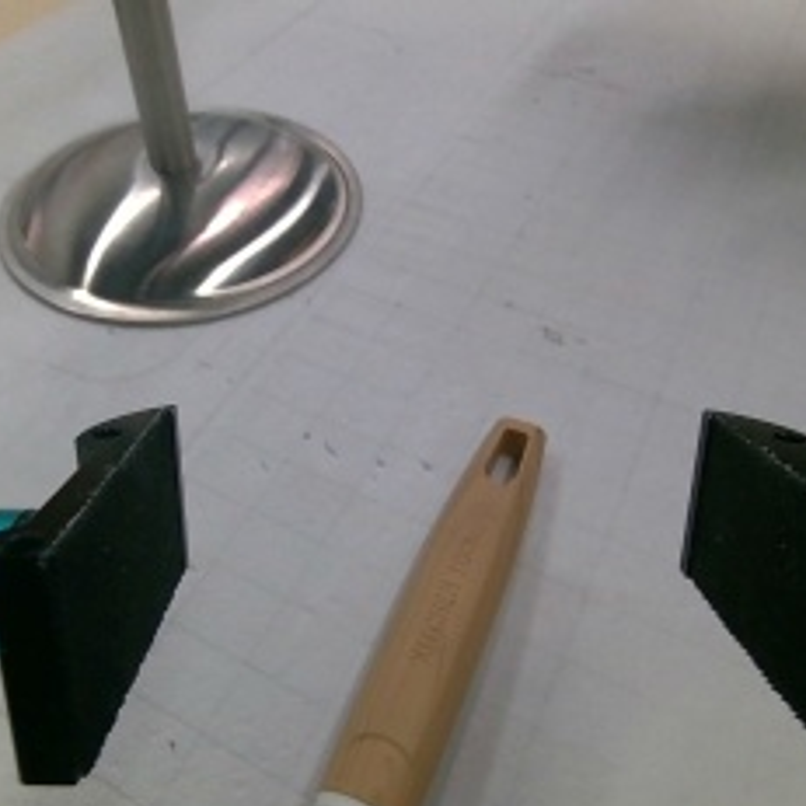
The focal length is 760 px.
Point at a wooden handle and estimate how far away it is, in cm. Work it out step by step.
Position in the image: (409, 692)
Endpoints: (397, 607), (481, 640)
Apparent span = √((481 - 397)² + (640 - 607)²) = 90 px
Real span ≈ 2.1 cm
Distance from the camera = focal length × real span / apparent span = 760 × 2.1 / 90 = 17.7 cm
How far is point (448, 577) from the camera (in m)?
0.18
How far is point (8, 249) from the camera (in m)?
0.29
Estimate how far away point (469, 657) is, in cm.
17.4
